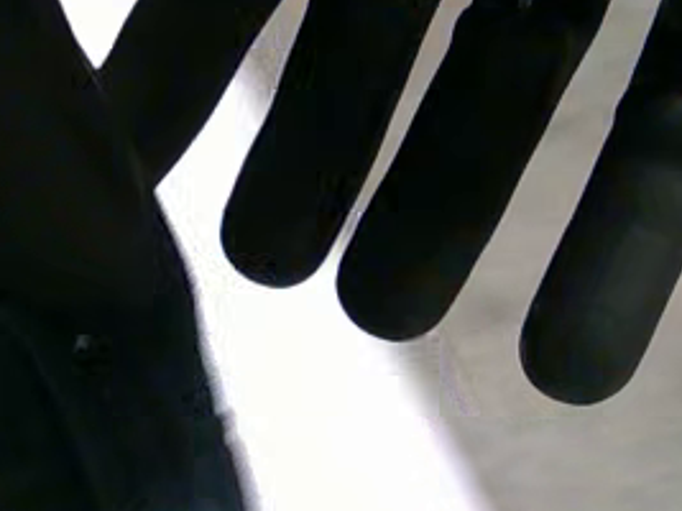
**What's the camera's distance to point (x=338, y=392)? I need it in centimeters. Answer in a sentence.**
From the lens, point (x=338, y=392) is about 59.8 centimetres away.

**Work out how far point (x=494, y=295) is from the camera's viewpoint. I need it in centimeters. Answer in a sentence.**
Point (x=494, y=295) lies at roughly 67.6 centimetres from the camera.

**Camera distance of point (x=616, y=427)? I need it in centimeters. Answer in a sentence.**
In camera coordinates, point (x=616, y=427) has a depth of 63.7 centimetres.

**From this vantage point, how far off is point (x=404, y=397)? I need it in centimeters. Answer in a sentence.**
The z-distance from the camera to point (x=404, y=397) is 67.2 centimetres.

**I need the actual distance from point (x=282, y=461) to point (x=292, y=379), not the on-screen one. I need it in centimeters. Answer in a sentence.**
In the real scene, point (x=282, y=461) and point (x=292, y=379) are separated by 6.1 centimetres, point to point.

